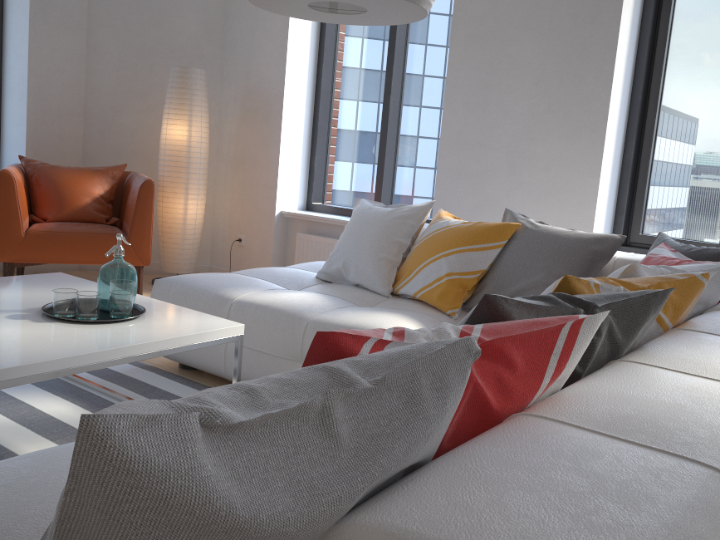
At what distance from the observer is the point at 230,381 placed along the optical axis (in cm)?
327

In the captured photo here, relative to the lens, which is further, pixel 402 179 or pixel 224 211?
pixel 224 211

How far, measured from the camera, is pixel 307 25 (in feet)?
17.3

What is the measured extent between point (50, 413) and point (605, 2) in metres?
3.31

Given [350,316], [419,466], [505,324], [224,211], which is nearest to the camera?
[419,466]

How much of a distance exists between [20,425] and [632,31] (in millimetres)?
3534

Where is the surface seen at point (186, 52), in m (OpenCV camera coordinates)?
(-1.30, -1.63, 5.48)

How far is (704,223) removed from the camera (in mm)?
4089

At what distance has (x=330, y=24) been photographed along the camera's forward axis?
5.40 metres

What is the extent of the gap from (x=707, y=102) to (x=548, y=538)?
13.1ft

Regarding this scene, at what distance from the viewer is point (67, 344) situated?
80.8 inches

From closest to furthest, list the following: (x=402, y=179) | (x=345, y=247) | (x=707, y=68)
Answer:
(x=345, y=247)
(x=707, y=68)
(x=402, y=179)

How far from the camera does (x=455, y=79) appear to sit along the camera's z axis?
4.40 metres

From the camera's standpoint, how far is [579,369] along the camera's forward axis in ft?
4.26

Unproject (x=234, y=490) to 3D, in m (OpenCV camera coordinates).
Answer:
(-0.10, 0.17, 0.56)

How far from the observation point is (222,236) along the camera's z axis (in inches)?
223

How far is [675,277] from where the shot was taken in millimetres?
1719

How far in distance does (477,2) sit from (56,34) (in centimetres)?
297

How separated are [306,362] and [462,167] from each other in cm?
368

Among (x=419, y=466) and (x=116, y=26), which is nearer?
(x=419, y=466)

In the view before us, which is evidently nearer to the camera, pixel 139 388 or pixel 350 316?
pixel 350 316

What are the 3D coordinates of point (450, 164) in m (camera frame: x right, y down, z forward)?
(0.55, -0.64, 4.46)

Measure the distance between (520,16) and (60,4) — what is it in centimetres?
322
